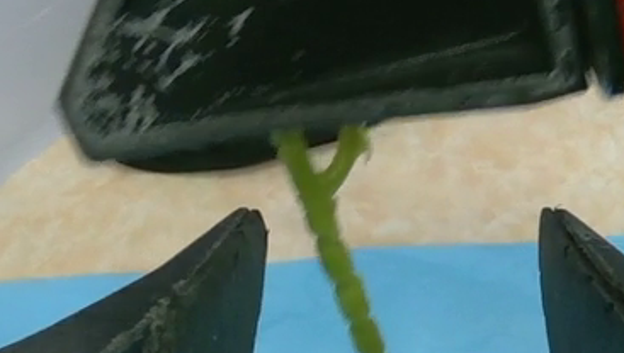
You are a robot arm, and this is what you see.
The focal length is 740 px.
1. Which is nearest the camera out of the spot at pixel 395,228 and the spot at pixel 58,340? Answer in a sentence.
Between the spot at pixel 395,228 and the spot at pixel 58,340, the one that comes first in depth is the spot at pixel 58,340.
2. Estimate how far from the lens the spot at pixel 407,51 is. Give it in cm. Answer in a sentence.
The photo places the spot at pixel 407,51 at a depth of 9.7 cm.
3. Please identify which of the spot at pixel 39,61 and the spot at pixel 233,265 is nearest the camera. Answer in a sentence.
The spot at pixel 39,61 and the spot at pixel 233,265 differ in depth, and the closer of them is the spot at pixel 233,265.
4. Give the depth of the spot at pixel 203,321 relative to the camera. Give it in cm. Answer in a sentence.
Looking through the camera, the spot at pixel 203,321 is about 10.6 cm away.
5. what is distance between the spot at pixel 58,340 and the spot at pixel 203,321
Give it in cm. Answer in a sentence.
The actual distance between the spot at pixel 58,340 and the spot at pixel 203,321 is close to 2.2 cm.
